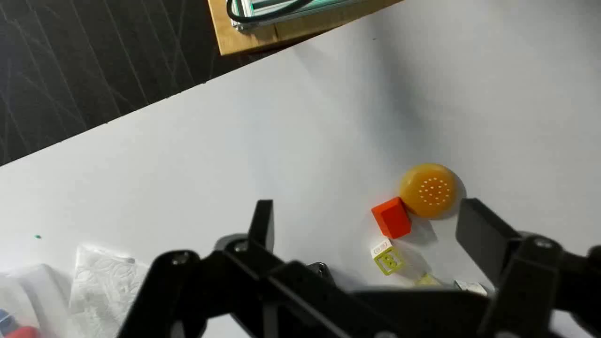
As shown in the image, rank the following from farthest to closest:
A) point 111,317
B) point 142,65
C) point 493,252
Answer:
point 142,65, point 111,317, point 493,252

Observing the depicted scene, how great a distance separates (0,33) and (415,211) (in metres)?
1.885

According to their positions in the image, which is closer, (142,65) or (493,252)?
(493,252)

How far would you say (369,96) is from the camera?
1.440 ft

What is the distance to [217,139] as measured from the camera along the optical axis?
46.9 cm

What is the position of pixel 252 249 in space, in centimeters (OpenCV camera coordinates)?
(-1.6, 2.6, 11.4)

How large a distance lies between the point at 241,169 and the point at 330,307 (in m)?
0.402

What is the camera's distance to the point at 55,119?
151.3 cm

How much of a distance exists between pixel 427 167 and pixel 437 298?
1.187 ft

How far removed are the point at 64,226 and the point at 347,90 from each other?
1.507 feet

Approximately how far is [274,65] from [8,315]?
1.754 feet

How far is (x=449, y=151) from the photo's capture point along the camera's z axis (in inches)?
17.27

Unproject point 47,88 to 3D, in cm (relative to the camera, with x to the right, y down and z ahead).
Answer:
(-110.6, -35.8, 149.6)

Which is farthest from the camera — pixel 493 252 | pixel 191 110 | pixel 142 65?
pixel 142 65

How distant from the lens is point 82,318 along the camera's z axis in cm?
51.7

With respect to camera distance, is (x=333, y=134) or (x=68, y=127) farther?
(x=68, y=127)

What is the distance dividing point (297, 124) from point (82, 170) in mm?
322

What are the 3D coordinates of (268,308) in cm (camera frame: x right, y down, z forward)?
(-1.0, 3.8, 9.6)

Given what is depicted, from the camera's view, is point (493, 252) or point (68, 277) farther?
point (68, 277)

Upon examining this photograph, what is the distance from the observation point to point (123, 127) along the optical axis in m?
0.483

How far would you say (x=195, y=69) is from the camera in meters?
1.431

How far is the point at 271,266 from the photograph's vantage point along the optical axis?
0.101 meters

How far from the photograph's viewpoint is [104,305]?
0.512m
